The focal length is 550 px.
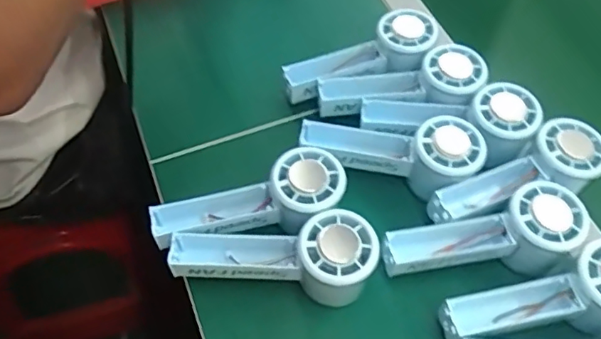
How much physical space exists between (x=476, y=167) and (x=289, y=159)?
150 millimetres

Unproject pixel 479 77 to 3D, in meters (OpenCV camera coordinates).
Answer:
(0.160, -0.082, 0.483)

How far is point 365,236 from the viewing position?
39.7 cm

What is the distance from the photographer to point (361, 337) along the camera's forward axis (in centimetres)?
43.1

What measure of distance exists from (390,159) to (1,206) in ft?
1.562

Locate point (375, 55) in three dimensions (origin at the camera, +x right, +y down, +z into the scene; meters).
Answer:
(0.073, -0.111, 0.524)

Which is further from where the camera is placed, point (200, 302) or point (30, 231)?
point (30, 231)

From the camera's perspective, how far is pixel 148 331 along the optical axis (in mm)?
1027

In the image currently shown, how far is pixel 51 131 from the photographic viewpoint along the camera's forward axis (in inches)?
24.45

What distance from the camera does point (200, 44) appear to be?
0.730 metres

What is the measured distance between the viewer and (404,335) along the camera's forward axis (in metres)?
0.427

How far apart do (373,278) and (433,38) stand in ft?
0.752

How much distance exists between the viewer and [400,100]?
19.61 inches

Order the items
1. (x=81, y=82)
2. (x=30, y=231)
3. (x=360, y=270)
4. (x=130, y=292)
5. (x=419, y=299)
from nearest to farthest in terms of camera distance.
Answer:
(x=360, y=270)
(x=419, y=299)
(x=81, y=82)
(x=30, y=231)
(x=130, y=292)

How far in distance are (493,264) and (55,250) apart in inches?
26.19

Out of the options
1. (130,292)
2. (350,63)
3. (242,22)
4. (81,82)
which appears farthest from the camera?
(130,292)

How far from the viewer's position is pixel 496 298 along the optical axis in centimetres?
40.7

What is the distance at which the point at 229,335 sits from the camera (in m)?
0.438

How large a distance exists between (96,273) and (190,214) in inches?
21.71

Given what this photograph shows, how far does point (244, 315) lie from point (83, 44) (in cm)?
38.7

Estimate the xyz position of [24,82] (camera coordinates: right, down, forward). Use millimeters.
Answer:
(-228, -72, 451)

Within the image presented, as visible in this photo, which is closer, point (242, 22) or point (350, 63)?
point (350, 63)

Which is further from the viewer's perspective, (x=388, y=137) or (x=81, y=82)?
(x=81, y=82)
